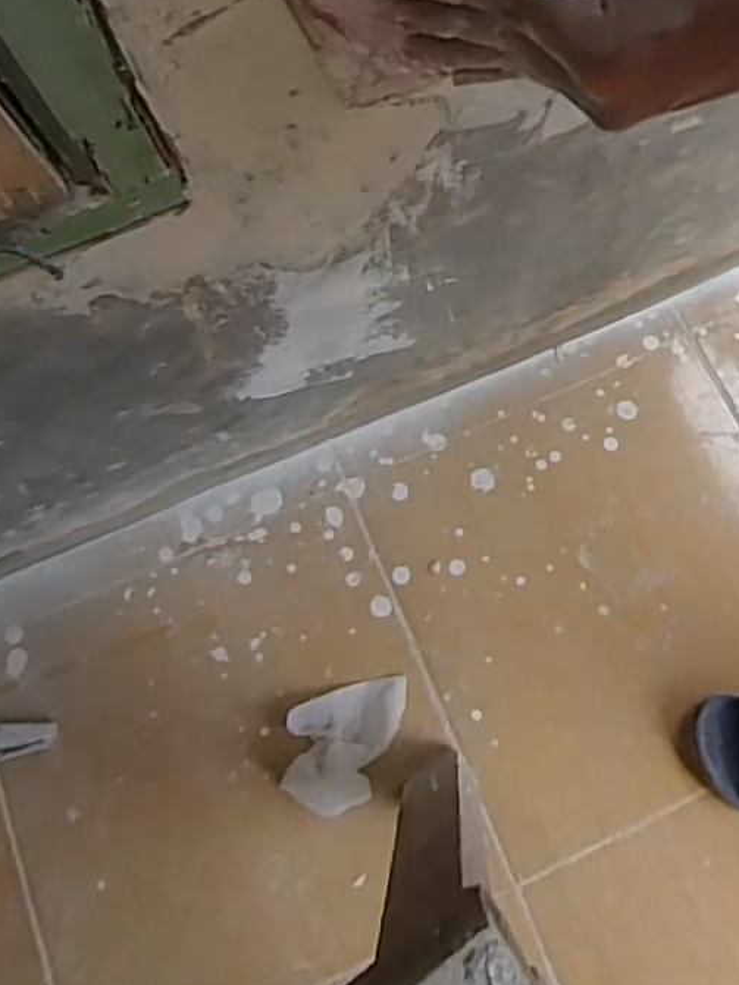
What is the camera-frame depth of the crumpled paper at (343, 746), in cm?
77.9
